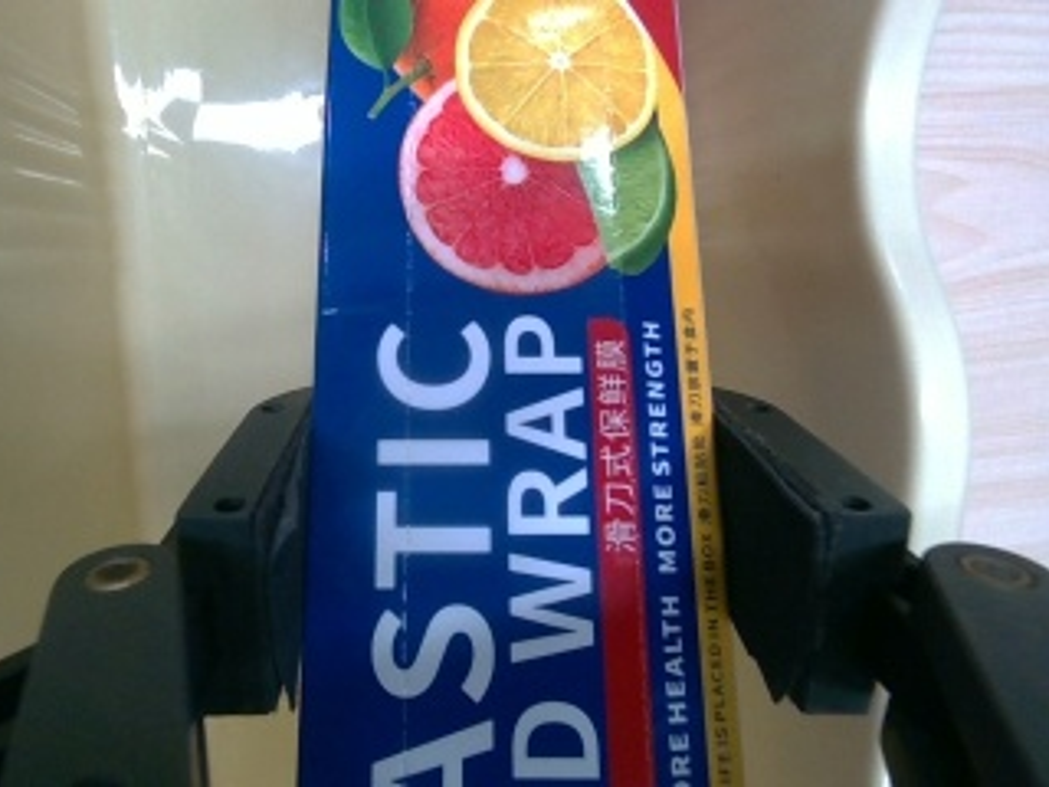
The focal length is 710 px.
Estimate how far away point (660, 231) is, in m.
0.093
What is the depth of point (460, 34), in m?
0.099
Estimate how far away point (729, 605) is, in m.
0.086
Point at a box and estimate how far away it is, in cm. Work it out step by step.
Position in the image: (519, 631)
Endpoints: (316, 393), (706, 393)
Size in pixels = 706 - 316 = 390 px
Actual size: about 4.9 cm
Distance = focal length * actual size / size in pixels = 710 * 4.9 / 390 = 8.9 cm
